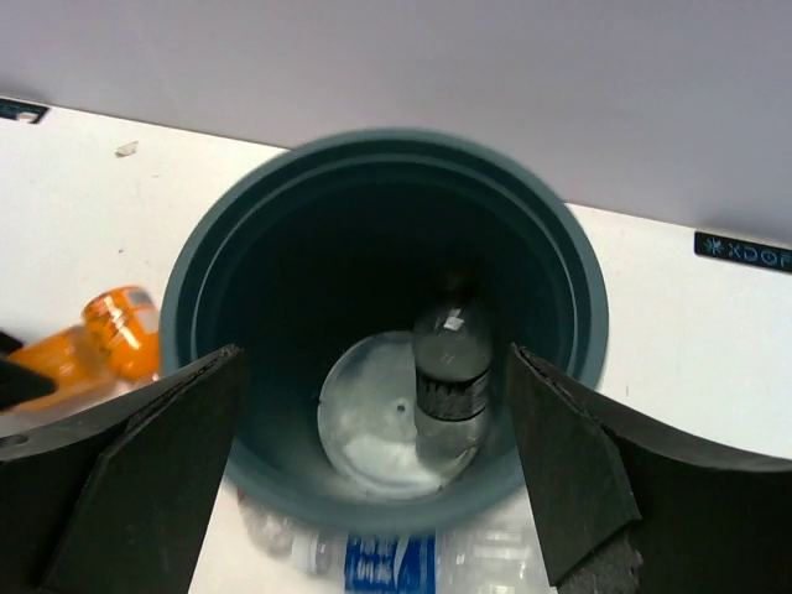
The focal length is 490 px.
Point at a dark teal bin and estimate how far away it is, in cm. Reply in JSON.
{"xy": [317, 256], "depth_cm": 35.8}
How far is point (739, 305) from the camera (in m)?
0.499
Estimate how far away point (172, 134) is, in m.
0.650
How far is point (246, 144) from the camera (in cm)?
63.4
